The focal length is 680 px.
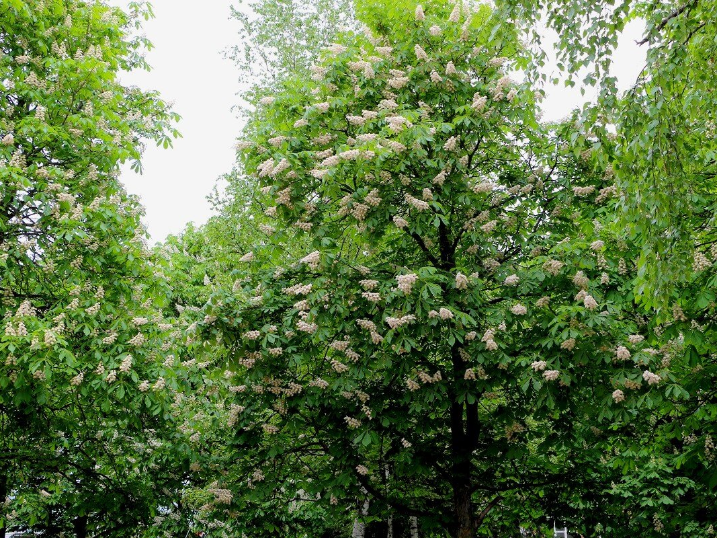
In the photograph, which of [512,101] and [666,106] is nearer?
[666,106]

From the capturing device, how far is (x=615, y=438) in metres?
9.19

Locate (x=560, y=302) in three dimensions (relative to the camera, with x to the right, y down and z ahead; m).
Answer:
(2.62, 0.44, 8.80)

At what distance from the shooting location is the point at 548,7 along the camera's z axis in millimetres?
6545

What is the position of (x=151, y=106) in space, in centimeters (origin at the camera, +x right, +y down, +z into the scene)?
(-334, -262, 1086)

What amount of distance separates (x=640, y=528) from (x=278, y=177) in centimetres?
863

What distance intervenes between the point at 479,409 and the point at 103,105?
7.92 metres

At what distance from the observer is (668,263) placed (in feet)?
19.9

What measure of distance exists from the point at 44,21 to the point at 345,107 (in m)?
4.42

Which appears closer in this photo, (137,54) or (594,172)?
(594,172)

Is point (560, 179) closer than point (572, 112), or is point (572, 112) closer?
point (572, 112)

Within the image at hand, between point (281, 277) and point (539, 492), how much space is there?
517cm

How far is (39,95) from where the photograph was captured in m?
8.88

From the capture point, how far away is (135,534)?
468 inches

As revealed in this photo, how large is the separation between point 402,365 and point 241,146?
12.7ft

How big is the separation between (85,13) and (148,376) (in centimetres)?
561

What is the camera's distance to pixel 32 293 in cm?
906

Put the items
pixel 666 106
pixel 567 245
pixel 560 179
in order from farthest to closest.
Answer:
1. pixel 560 179
2. pixel 567 245
3. pixel 666 106

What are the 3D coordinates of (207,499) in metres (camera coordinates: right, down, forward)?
(-2.33, 3.56, 10.41)

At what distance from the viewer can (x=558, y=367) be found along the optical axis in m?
7.80

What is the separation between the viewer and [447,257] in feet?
34.3

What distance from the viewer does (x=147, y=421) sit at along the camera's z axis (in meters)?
9.79

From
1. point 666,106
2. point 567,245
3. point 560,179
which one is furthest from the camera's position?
point 560,179
